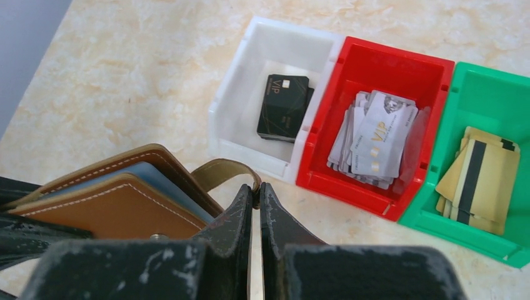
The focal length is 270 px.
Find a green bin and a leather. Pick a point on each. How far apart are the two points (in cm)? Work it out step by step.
Green bin: at (488, 99), depth ≈ 30.1 cm
Leather: at (118, 209), depth ≈ 11.4 cm
Gap in the image plane ≈ 32.5 cm
Depth gap = 30.1 - 11.4 = 18.7 cm
Total distance = sqrt(gap in the image plane^2 + depth gap^2) = sqrt(32.5^2 + 18.7^2) = 37.5 cm
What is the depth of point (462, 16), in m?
0.383
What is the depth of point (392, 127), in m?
0.326
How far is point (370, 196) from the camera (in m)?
0.294
